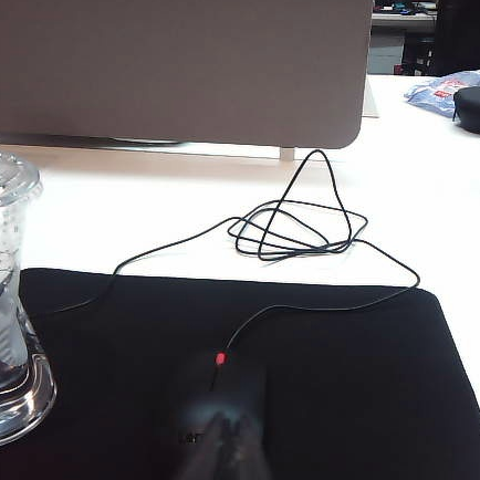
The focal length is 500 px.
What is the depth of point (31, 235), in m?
0.507
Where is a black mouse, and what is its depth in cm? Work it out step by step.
Position in the image: (212, 382)
Edge pixels: (165, 402), (263, 402)
Span in pixels = 263 - 165 = 98 px
Physical span ≈ 5.4 cm
Distance from the camera = focal length · physical span / span in pixels = 500 · 5.4 / 98 = 27.6 cm
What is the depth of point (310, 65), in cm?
66.4
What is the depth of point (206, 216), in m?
0.558
